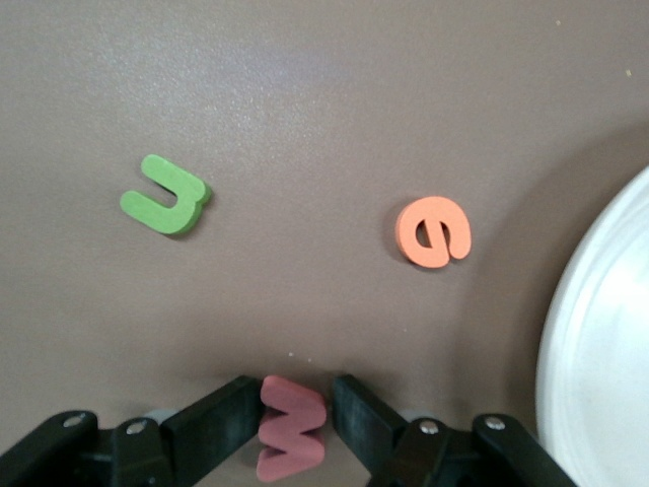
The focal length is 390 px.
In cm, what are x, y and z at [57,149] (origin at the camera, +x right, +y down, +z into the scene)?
(-9.8, -3.5, 14.1)

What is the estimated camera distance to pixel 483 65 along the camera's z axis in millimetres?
147

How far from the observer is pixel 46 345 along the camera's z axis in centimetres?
14.1

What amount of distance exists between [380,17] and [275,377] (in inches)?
5.47

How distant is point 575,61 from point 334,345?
0.466ft

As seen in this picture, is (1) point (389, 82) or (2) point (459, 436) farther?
(1) point (389, 82)

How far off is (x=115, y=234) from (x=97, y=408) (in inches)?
2.52

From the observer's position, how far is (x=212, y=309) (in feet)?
0.47

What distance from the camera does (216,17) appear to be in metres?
0.14

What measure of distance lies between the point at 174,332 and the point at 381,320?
7.6 cm

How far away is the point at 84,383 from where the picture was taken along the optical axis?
0.14 metres

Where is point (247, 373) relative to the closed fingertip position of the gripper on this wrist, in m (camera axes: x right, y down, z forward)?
(-0.019, -0.012, -0.018)

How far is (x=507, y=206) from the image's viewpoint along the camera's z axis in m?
0.15

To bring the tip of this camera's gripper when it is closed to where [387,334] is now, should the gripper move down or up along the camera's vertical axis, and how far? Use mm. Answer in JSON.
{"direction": "up", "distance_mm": 26}

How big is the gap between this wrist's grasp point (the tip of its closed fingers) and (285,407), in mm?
26

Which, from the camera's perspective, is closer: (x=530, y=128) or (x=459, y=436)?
(x=459, y=436)

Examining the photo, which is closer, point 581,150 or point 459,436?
point 459,436

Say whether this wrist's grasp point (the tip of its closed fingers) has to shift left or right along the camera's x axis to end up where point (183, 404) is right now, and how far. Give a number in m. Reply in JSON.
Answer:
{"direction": "left", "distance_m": 0.042}

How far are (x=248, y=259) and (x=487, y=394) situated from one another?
103mm

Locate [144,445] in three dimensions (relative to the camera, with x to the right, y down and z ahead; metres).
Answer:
(-0.046, 0.051, 0.099)

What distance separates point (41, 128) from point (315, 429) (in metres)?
0.15

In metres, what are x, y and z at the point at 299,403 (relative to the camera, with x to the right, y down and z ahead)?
(-0.010, 0.056, 0.138)

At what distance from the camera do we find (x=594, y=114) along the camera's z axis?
0.15 meters

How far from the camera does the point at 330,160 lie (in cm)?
14.5

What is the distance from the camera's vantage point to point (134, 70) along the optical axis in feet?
0.47
